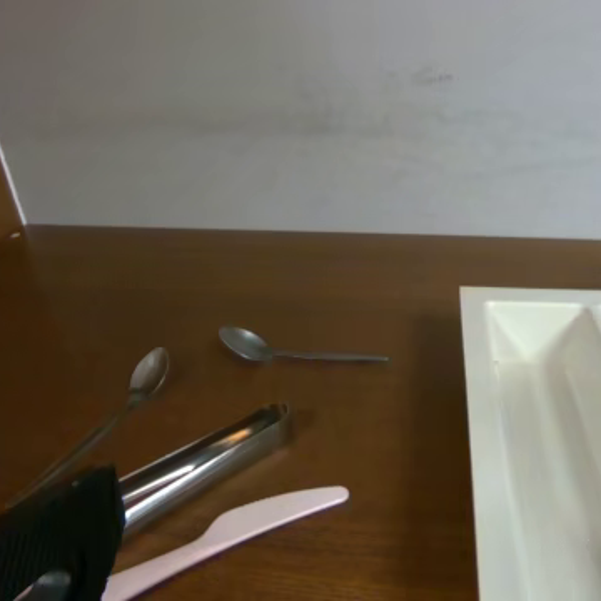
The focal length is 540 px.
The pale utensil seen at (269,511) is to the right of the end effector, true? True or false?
False

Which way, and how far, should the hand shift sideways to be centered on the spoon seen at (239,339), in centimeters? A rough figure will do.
Left 11 cm

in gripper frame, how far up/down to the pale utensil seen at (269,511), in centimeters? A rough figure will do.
Down 16 cm

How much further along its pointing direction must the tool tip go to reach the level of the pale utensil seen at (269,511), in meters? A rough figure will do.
0.14 m

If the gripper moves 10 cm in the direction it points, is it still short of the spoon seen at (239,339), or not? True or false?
True

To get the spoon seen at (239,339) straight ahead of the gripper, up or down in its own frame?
Down

